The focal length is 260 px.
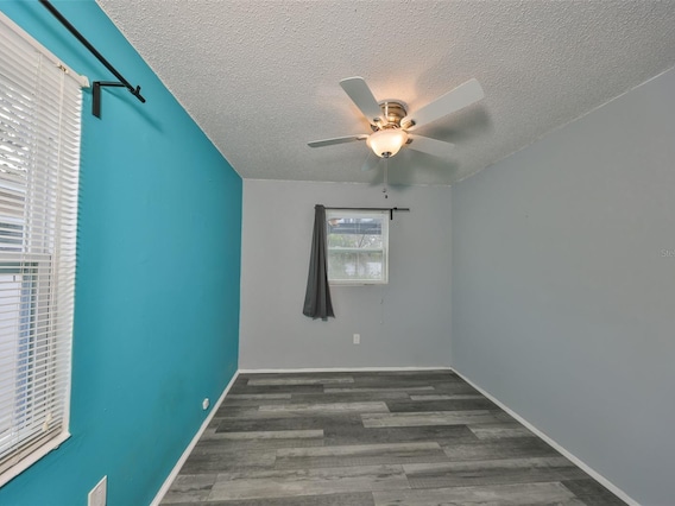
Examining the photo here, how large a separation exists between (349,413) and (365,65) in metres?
2.52

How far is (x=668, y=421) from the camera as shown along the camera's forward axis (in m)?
1.40

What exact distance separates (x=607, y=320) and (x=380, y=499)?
5.61ft

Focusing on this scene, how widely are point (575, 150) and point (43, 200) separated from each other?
109 inches

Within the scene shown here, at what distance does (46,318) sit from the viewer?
0.76 m

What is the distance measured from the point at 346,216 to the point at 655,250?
2395 mm

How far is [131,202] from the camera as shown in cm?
113

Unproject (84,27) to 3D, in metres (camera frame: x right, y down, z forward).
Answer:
(-0.91, -0.81, 0.88)

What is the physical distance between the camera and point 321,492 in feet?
4.94

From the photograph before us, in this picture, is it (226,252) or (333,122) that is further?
(226,252)

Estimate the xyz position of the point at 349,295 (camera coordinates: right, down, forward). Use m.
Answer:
(0.13, 0.51, 3.15)

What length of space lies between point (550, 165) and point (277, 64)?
2047mm

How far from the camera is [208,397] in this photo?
2084 mm

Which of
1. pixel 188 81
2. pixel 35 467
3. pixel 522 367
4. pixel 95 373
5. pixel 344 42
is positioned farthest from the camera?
pixel 522 367

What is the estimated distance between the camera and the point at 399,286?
3.23m

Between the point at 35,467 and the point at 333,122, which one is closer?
the point at 35,467

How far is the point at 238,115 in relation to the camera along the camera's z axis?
5.57 ft

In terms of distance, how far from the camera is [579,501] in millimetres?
1545

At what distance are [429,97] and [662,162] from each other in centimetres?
121

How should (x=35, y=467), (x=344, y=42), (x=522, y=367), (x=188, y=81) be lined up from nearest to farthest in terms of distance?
(x=35, y=467) → (x=344, y=42) → (x=188, y=81) → (x=522, y=367)

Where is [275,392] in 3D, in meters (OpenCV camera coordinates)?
(-0.64, 1.39, 2.56)

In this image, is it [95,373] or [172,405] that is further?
[172,405]

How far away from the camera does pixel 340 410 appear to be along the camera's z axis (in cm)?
231
